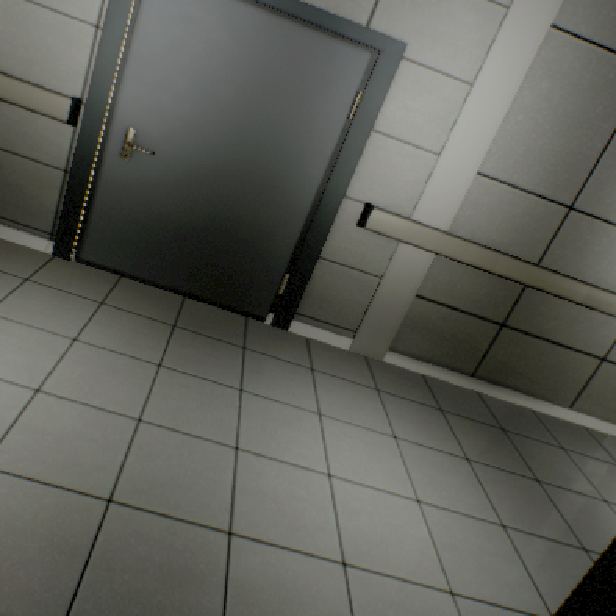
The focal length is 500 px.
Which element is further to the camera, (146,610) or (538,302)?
(538,302)

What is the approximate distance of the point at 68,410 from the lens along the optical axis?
2.30m

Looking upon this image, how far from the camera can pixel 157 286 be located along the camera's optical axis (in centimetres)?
372

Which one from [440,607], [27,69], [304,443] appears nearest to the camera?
[440,607]

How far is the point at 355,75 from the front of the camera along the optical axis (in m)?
3.20

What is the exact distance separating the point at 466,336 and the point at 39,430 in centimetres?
315

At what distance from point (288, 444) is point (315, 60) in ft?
7.78

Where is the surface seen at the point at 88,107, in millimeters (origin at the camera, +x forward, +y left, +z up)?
(3114, 1472, 1346)

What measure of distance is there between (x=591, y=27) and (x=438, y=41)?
3.21 feet

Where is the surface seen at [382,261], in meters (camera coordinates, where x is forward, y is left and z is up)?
(3.80, -0.54, 0.36)

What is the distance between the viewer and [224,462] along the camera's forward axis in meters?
2.44

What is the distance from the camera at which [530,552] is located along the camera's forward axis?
2794 millimetres

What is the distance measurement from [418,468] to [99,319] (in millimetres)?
2104

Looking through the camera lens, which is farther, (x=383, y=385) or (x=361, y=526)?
(x=383, y=385)

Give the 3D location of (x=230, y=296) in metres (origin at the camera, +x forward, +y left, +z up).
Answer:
(3.79, 0.60, 0.10)

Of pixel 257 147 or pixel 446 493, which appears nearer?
pixel 446 493

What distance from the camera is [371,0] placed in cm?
303

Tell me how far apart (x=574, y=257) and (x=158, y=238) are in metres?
3.10

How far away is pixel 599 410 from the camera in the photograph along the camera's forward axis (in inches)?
179

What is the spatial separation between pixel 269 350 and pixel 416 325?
1239mm

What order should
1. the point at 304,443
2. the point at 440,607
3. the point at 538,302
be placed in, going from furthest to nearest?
the point at 538,302 > the point at 304,443 > the point at 440,607

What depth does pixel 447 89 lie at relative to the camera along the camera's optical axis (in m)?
3.31

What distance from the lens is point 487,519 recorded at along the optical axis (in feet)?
9.46
